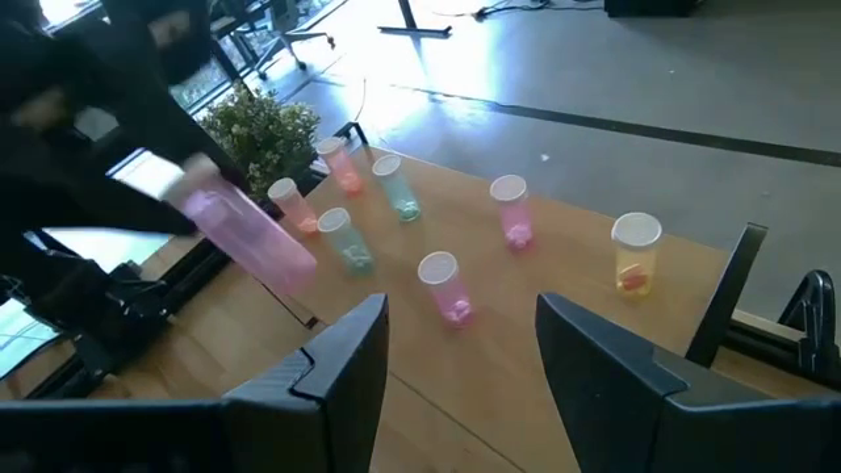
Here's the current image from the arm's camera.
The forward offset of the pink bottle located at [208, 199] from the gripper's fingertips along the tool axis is 2.3 inches.
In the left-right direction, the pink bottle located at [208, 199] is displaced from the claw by 3.7 inches to the left.
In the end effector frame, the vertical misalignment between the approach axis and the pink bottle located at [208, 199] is 0.5 inches up.
